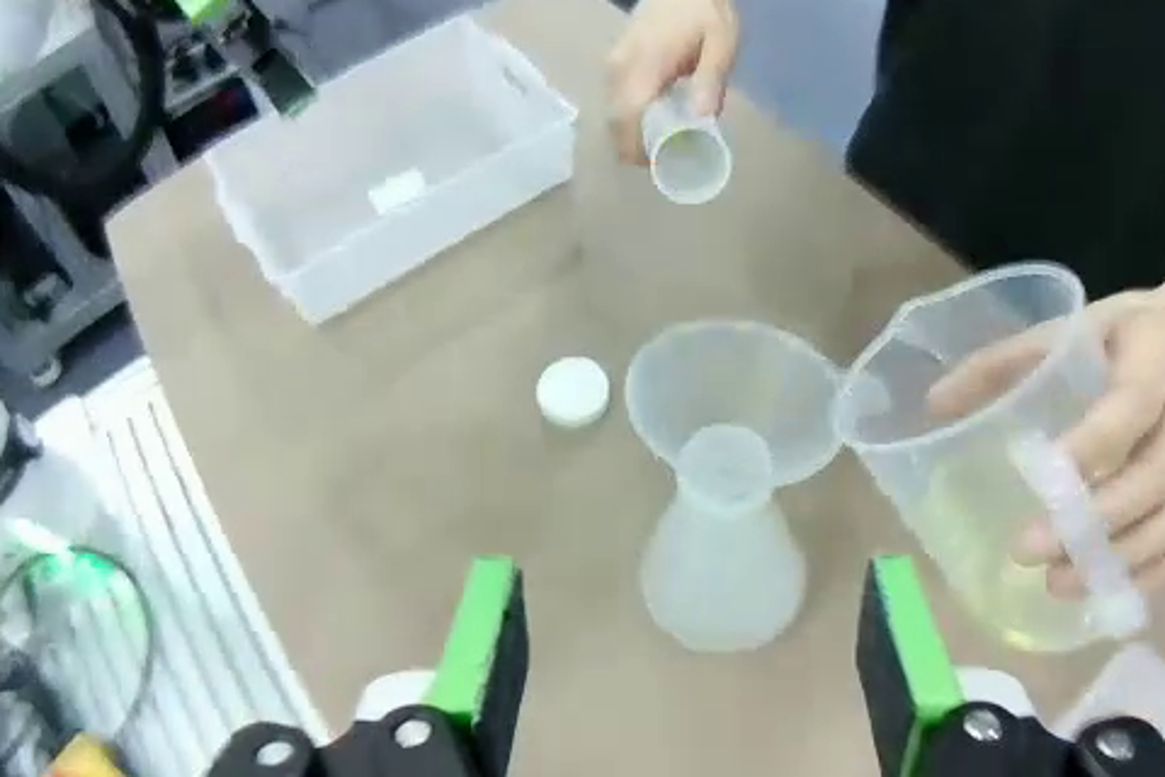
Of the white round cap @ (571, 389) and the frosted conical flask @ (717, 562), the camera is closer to the frosted conical flask.
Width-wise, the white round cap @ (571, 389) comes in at 0.054 meters.
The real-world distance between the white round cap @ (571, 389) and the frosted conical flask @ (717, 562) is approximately 0.203 meters.
